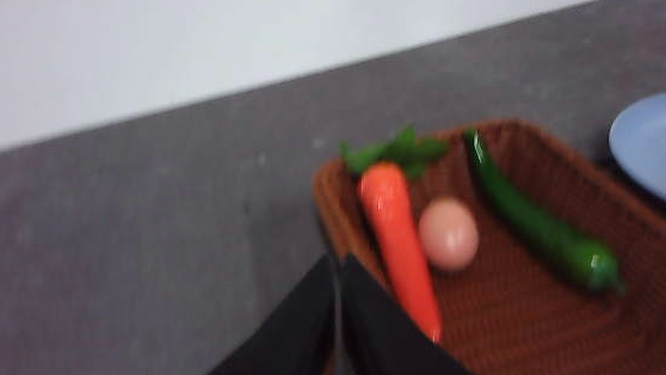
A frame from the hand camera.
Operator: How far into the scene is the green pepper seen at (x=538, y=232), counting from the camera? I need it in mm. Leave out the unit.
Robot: 383
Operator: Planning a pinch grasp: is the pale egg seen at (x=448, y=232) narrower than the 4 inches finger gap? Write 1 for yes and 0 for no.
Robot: 1
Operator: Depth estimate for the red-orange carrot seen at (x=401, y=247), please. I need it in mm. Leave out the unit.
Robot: 374
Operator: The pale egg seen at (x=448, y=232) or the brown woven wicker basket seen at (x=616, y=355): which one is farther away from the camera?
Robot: pale egg
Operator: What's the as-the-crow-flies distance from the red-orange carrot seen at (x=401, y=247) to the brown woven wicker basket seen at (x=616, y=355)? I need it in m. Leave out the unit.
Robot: 0.141
